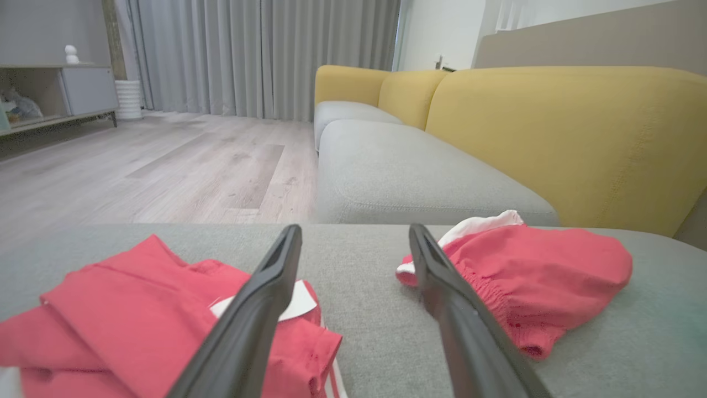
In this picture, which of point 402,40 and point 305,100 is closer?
point 402,40

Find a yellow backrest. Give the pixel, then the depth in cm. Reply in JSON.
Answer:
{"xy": [552, 127], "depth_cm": 73.7}

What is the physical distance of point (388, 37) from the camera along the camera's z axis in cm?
315.8

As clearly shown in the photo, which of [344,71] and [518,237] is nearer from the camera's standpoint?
[518,237]

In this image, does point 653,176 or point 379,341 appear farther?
point 653,176

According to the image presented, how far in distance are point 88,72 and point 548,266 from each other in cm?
282.8

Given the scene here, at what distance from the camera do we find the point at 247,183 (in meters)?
1.418

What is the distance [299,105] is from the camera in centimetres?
334.1

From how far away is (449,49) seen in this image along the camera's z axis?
1925 mm

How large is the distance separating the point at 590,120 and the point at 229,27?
11.397 ft

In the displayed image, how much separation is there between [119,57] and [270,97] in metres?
1.439

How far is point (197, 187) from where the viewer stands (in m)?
1.318

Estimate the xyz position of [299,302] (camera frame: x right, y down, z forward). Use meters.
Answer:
(-0.038, 0.063, 0.185)

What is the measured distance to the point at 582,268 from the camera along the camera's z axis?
255 millimetres

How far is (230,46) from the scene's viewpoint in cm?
296.6

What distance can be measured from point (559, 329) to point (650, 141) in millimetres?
626

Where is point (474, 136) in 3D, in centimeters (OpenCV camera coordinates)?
(48.7, -30.3, 108.7)

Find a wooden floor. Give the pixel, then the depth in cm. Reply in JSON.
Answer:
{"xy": [138, 172], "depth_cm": 140.3}

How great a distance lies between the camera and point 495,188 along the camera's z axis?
64.3 cm
